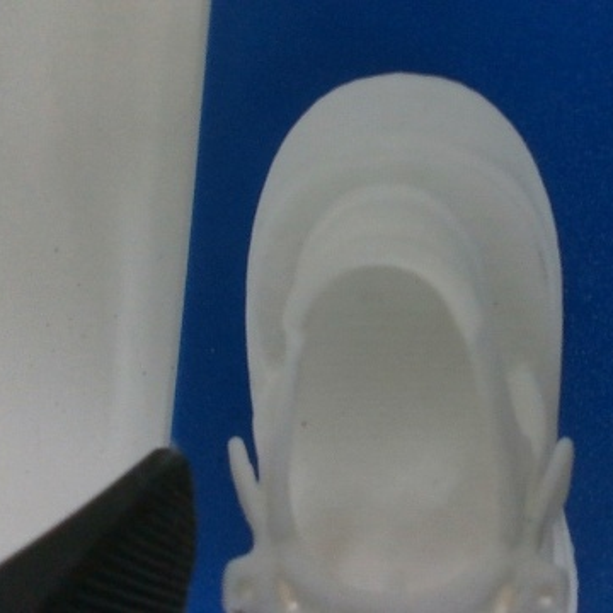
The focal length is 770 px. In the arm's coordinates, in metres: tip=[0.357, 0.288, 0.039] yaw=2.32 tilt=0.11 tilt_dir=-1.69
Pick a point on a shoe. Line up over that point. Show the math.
Shoe: pixel (401, 341)
Where the gripper would land: (405, 466)
Offset right in the picture ≈ 0.000 m
Offset up in the picture ≈ 0.023 m
Picture right, in the arm's axes = (cos(yaw), sin(yaw)) = (cos(2.32), sin(2.32)) = (-0.681, 0.732)
Picture up, in the arm's axes = (-sin(yaw), cos(yaw)) = (-0.732, -0.681)
Move = offset right × picture right + offset up × picture up = 0.000 × (-0.681, 0.732) + 0.023 × (-0.732, -0.681) = (-0.017, -0.016) m
New position = tip + move = (0.357, 0.288) + (-0.017, -0.016) = (0.340, 0.272) m
Length of the move = √((-0.017)² + (-0.016)²) = 0.023 m
Already lined up (within 0.02 m)? 0.023 ≥ 0.02, so no
